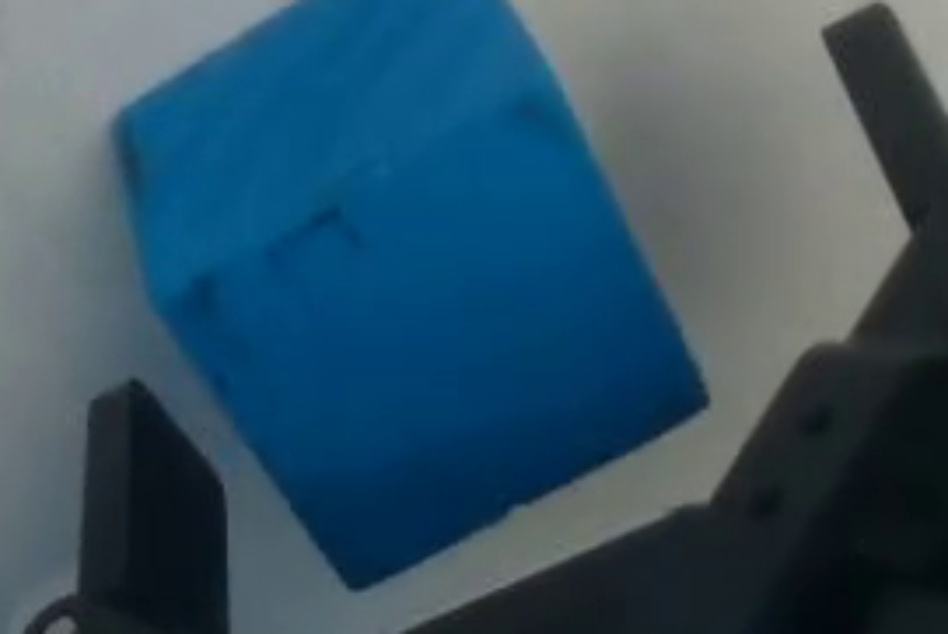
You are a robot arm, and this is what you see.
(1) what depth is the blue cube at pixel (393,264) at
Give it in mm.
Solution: 226 mm.
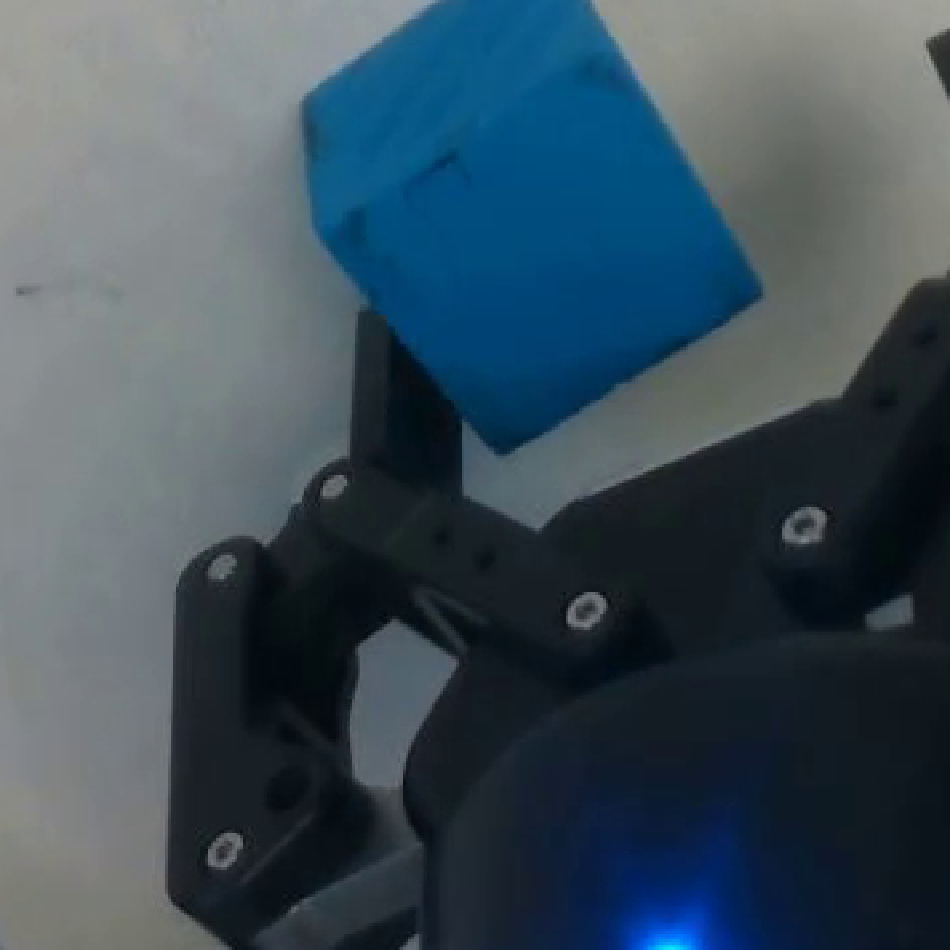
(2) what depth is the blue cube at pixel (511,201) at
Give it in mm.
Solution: 225 mm.
